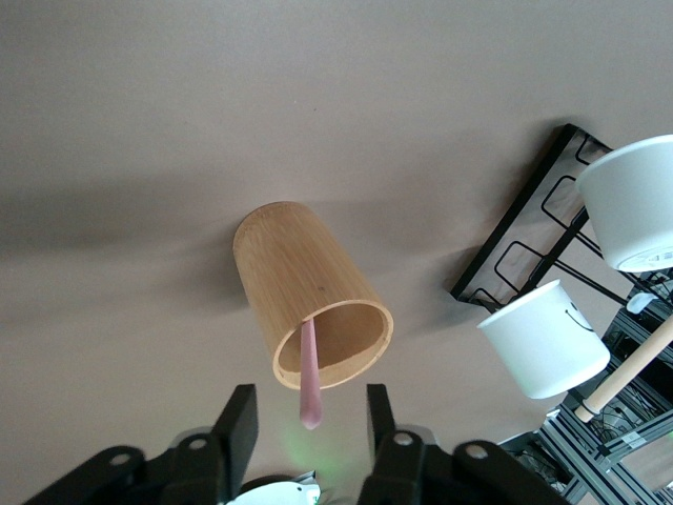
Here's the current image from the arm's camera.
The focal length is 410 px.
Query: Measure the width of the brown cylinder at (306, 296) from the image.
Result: Approximately 74 millimeters.
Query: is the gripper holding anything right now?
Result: no, nothing between the fingers
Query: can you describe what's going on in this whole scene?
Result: a light wooden cylinder with a pink stick poking out of it sits on a plain pale surface, with the gripper's two black fingers at the bottom edge. off to the right there's a black wire rack with two white cups by it, one with a smile drawn on. a wooden rod and some metal framing show at the lower right.
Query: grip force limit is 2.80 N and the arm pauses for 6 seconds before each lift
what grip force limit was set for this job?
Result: 2.80 N
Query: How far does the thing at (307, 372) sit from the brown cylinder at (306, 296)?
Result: I get 69 millimeters.
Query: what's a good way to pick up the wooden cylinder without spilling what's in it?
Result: grip its sides gently, keep the opening up
